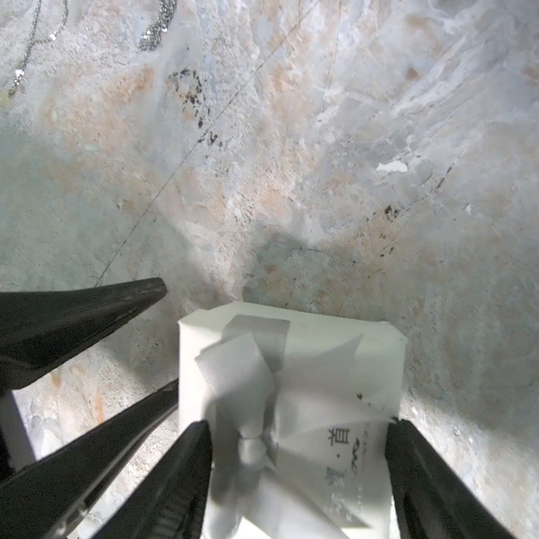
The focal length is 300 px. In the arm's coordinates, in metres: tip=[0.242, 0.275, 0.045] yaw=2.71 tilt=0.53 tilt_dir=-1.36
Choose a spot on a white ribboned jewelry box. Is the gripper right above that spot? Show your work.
White ribboned jewelry box: at (332, 463)
Spot straight below the gripper: (295, 439)
Gap right in the image ≈ 0.012 m
Gap up in the image ≈ -0.004 m
Image right, in the arm's axes = (cos(yaw), sin(yaw)) = (cos(2.71), sin(2.71)) = (-0.908, 0.418)
Image up, in the arm's axes = (-sin(yaw), cos(yaw)) = (-0.418, -0.908)
Move = gap right * image right + gap up * image up = 0.012 * (-0.908, 0.418) + (-0.004) * (-0.418, -0.908) = (-0.009, 0.009) m
Target = tip + move = (0.242, 0.275) + (-0.009, 0.009) = (0.233, 0.284) m
Distance to move = sqrt((-0.009)^2 + 0.009^2) = 0.013 m
Lined up (within 0.02 m)? 0.013 < 0.02, so yes
